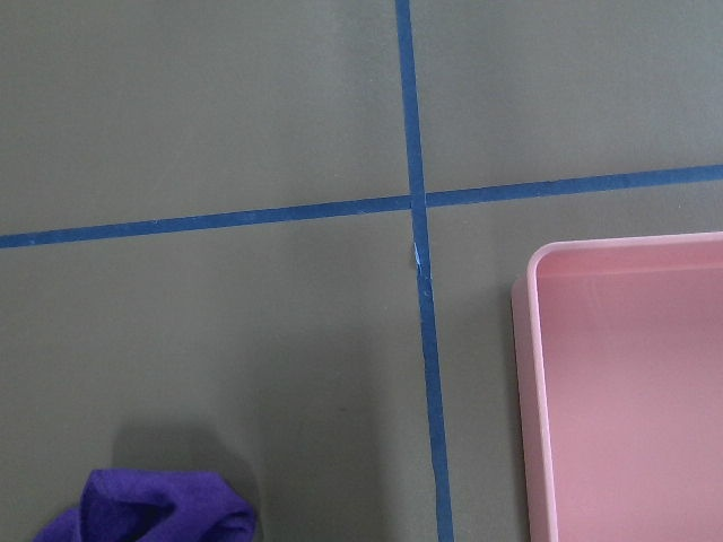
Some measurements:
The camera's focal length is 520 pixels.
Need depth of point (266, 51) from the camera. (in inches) Roughly 15.2 inches.
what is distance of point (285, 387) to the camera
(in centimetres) Roughly 36.7 centimetres.
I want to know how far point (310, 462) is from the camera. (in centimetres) Roughly 36.1 centimetres.
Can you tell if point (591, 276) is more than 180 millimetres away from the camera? Yes.
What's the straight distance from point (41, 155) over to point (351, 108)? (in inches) Roughly 9.5 inches.
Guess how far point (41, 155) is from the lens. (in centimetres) Roughly 40.0 centimetres.
